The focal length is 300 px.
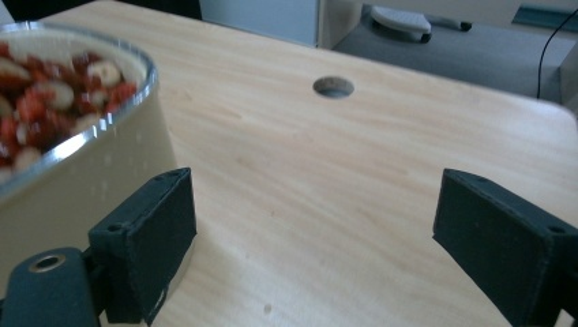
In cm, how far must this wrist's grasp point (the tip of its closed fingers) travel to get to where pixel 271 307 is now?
11.3

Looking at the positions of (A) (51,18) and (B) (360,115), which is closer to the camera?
(B) (360,115)

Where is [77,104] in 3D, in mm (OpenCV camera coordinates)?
(-99, -28, 137)

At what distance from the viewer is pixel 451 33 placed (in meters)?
1.847

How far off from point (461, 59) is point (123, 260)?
6.375 feet

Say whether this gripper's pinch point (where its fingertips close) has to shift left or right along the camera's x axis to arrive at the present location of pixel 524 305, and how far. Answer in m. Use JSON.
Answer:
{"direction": "right", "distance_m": 0.042}

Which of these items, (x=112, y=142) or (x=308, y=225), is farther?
(x=308, y=225)

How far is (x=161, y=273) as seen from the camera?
73mm

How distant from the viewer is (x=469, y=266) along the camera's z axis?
3.17 inches

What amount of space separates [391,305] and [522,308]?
0.443ft

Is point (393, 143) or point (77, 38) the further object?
point (393, 143)

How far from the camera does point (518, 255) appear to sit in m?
0.065

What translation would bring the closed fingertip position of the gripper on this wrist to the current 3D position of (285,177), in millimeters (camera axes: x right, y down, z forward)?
(-11, 6, 148)

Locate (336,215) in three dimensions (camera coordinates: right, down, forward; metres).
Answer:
(0.037, 0.041, 0.233)

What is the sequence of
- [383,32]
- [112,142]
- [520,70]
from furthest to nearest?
[383,32] > [520,70] > [112,142]

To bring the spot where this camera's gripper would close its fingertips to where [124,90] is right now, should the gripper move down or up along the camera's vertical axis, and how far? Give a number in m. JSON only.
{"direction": "up", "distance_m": 0.044}

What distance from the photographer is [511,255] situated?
0.218 ft

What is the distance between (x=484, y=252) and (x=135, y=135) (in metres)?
0.128

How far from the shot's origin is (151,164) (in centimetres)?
14.0

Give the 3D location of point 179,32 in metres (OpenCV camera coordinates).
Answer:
(-0.178, -0.215, 0.482)

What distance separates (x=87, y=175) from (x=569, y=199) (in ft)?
1.088

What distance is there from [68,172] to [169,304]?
12.3 cm

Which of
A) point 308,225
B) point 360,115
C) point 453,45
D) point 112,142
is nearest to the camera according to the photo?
point 112,142

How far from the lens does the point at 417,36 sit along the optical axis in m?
1.820

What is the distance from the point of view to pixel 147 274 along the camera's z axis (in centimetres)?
6.7

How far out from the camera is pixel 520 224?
64 mm

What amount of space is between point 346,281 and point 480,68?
1.763 metres
